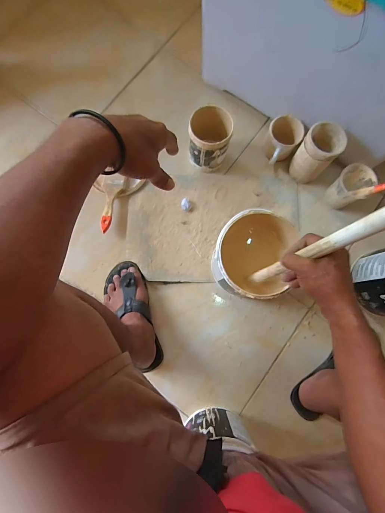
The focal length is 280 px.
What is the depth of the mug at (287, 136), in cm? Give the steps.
Edges: (282, 115), (282, 160)
Actual size ≈ 12.6 cm
Apparent size = 160 − 115 = 45 px
Distance = focal length × actual size ÷ apparent size = 280 × 12.6 ÷ 45 = 78.4 cm
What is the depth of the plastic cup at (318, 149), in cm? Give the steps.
Edges: (340, 126), (290, 176)
Actual size ≈ 18.3 cm
Apparent size = √((340 − 290)² + (176 − 126)²) = 71 px
Distance = focal length × actual size ÷ apparent size = 280 × 18.3 ÷ 71 = 72.2 cm
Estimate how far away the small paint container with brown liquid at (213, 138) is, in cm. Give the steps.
Edges: (211, 104), (211, 171)
Actual size ≈ 17.6 cm
Apparent size = 171 − 104 = 67 px
Distance = focal length × actual size ÷ apparent size = 280 × 17.6 ÷ 67 = 73.6 cm
